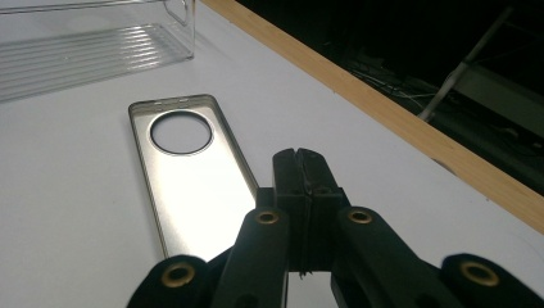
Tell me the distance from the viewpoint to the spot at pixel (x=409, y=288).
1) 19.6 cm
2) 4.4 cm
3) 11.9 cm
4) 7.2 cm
2
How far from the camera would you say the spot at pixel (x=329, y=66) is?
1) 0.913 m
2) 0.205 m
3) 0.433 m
3
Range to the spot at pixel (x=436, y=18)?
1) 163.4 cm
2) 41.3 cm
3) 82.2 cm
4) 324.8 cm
1
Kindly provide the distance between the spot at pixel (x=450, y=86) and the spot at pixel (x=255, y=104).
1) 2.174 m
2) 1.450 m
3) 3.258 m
2
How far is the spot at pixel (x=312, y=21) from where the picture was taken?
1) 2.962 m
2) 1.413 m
2
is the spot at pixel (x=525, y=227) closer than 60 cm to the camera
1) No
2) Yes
2
